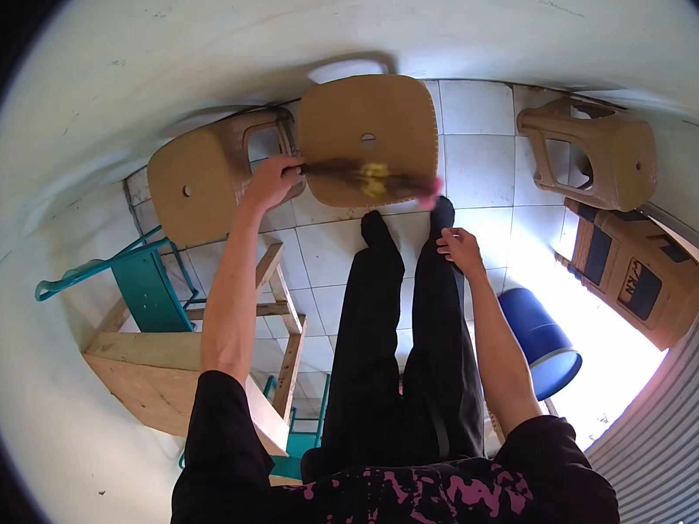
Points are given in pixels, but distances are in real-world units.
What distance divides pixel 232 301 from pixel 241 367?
88 millimetres

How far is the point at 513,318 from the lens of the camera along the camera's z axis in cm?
96.2

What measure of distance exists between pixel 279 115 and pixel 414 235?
26.67 inches

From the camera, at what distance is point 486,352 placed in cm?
36.2

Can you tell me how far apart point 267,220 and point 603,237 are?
1351 mm

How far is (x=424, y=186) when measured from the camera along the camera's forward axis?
19.68 inches

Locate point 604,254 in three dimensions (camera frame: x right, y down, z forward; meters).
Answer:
(0.941, -0.043, 0.662)

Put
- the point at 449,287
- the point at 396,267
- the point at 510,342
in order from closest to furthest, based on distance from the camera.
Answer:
the point at 510,342, the point at 449,287, the point at 396,267

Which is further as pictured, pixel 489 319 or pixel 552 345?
pixel 552 345

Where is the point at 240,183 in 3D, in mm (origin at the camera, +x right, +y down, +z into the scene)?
(-243, -172, 543)

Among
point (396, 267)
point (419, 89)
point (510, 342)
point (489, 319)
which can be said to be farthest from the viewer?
point (396, 267)

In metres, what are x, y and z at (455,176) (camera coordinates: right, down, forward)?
(0.387, -0.322, 0.908)

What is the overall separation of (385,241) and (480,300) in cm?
59.7

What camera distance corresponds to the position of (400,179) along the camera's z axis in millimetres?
500

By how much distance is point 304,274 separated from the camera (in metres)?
1.17

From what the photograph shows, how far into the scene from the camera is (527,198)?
0.91 meters

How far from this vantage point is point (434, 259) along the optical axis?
912mm

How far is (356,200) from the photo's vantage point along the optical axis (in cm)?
54.2

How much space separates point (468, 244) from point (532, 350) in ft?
2.01

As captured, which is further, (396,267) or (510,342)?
(396,267)

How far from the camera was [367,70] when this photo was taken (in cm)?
59.7

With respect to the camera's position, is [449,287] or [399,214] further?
[399,214]

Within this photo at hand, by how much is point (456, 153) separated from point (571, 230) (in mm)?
641
